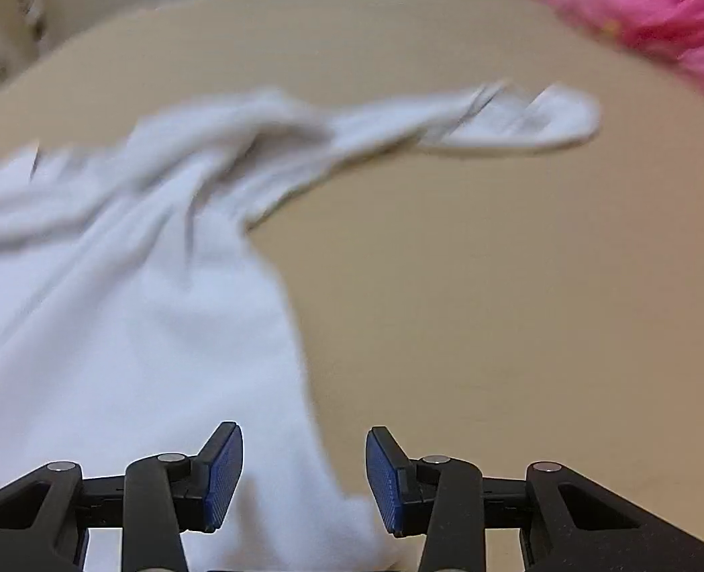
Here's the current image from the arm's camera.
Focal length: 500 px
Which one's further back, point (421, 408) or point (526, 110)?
point (526, 110)
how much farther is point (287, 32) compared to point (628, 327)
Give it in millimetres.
around 274 mm
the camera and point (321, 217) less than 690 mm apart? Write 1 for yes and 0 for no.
1
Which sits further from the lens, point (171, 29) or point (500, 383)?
point (171, 29)
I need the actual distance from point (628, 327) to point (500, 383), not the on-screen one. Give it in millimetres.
around 84 mm
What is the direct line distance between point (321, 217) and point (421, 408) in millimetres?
around 132 mm
